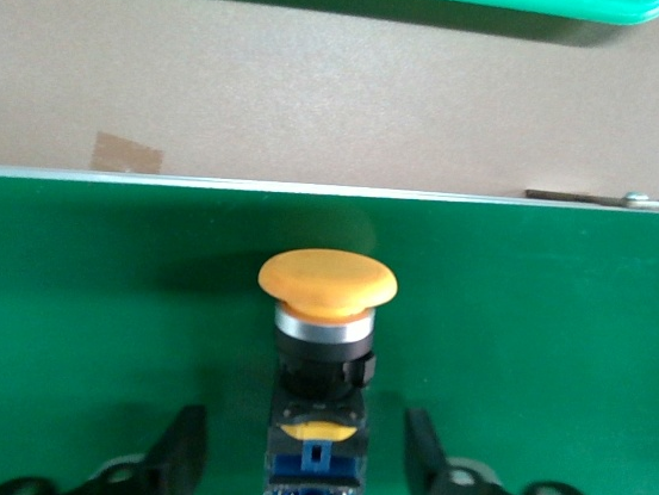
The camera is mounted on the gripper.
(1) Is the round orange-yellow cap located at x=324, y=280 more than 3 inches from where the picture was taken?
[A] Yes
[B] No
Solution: A
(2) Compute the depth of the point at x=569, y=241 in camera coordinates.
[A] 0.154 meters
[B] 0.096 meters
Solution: A
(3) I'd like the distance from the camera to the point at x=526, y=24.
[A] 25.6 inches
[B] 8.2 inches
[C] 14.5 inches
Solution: B
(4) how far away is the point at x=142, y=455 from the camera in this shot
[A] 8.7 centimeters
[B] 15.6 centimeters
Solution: B
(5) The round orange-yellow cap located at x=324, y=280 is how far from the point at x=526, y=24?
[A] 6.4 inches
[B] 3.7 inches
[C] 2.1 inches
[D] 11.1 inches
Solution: A
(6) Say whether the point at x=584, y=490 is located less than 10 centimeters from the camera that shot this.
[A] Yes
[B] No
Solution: B
